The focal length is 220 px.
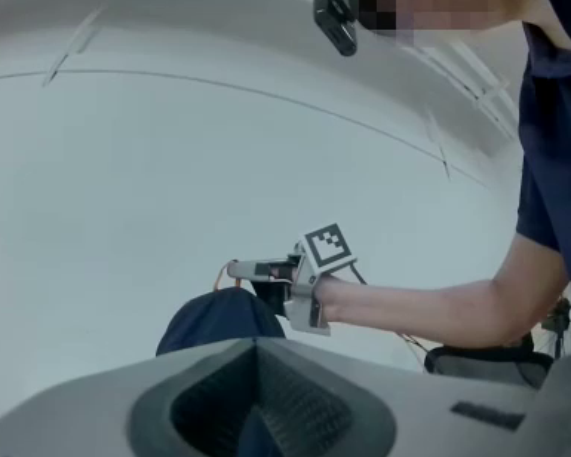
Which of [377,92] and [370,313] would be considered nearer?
[370,313]

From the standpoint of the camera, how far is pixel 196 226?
716 mm

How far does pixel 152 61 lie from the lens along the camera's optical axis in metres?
0.80

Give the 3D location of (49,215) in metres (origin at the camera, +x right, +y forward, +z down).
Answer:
(-0.795, 0.514, -0.046)

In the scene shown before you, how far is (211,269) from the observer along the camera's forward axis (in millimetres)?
700

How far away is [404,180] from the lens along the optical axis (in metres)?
1.22

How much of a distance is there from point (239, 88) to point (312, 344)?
1.15 m

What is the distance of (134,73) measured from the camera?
0.76 m

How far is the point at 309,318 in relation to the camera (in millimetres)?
313

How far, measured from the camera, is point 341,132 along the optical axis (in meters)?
1.12

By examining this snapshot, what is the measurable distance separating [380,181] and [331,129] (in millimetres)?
365

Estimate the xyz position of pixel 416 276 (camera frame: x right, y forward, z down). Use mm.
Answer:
(666, 1065, 240)

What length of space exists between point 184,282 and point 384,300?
1.903ft

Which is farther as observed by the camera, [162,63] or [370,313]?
[162,63]

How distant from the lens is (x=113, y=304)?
548 millimetres

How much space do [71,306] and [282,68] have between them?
1457mm

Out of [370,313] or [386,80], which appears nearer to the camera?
[370,313]

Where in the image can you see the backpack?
(209, 321)
